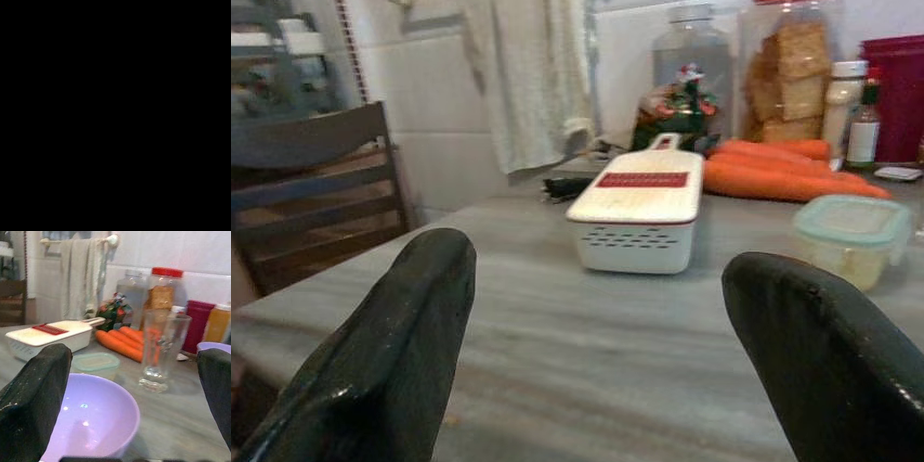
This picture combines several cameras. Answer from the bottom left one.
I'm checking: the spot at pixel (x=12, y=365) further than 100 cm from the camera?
No.
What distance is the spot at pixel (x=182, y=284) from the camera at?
Maybe 65.0 cm.
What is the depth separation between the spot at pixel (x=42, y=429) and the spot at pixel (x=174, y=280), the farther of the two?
The gap is 55.4 cm.
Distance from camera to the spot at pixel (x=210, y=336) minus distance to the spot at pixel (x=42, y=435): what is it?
Around 47.6 cm deeper.
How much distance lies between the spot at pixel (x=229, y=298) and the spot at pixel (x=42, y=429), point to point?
It's about 66.9 cm.
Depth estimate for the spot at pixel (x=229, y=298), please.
59.4 cm or so.
